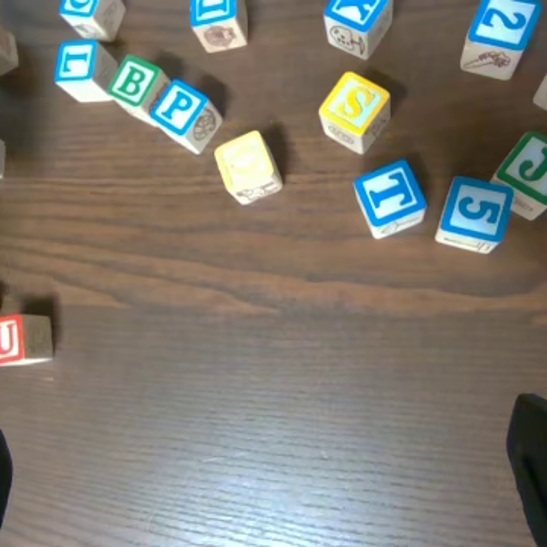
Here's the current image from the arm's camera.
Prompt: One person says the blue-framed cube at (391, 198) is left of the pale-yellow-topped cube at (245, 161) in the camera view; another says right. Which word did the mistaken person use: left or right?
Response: Left.

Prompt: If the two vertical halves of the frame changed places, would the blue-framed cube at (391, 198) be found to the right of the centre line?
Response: No.

